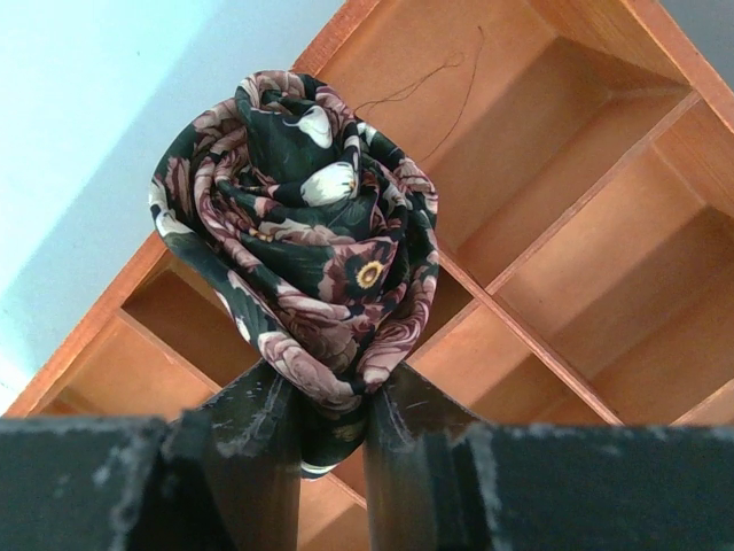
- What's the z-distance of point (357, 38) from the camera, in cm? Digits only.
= 17.1
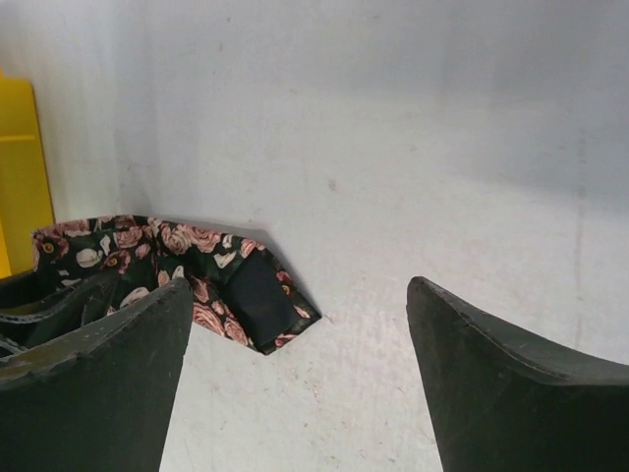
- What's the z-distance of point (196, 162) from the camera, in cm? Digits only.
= 27.5
